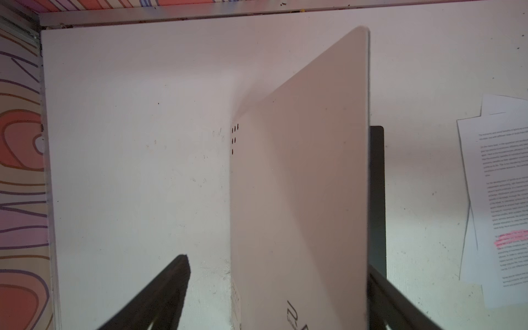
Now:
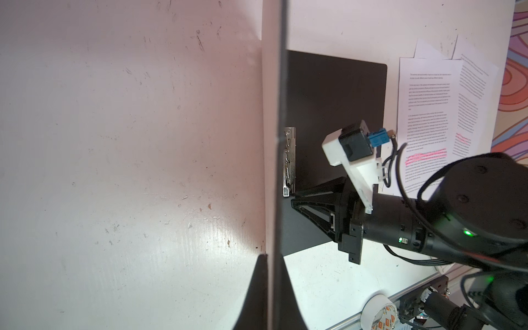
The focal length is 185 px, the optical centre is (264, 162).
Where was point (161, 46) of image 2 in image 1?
[214, 159]
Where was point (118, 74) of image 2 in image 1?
[187, 182]
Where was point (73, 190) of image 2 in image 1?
[158, 262]
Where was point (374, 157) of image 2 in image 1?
moved
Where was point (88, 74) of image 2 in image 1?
[172, 184]
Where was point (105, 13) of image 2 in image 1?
[182, 146]
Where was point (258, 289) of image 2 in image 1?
on the gripper
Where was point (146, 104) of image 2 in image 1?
[203, 200]
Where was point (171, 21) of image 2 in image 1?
[221, 141]
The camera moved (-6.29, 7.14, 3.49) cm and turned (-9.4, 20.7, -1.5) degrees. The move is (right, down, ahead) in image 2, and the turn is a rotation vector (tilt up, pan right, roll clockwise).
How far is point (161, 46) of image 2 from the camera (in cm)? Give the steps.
In image 1: (214, 159)
Lens distortion: small, but non-square pixels can throw off triangulation
Estimated depth ≈ 21.2 cm
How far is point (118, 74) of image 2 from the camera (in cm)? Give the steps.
In image 1: (187, 182)
Lens distortion: small, but non-square pixels can throw off triangulation
Estimated depth ≈ 20.1 cm
